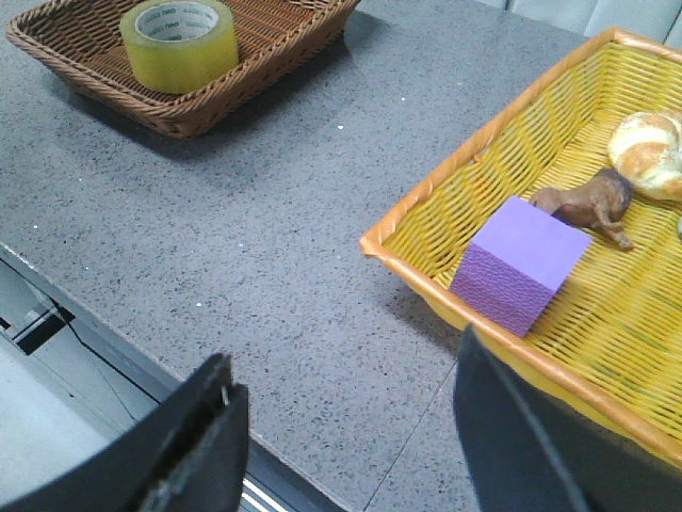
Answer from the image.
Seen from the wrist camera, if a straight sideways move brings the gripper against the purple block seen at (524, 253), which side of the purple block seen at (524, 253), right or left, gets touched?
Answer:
Left.
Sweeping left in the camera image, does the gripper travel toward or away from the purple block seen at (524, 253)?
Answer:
Away from.
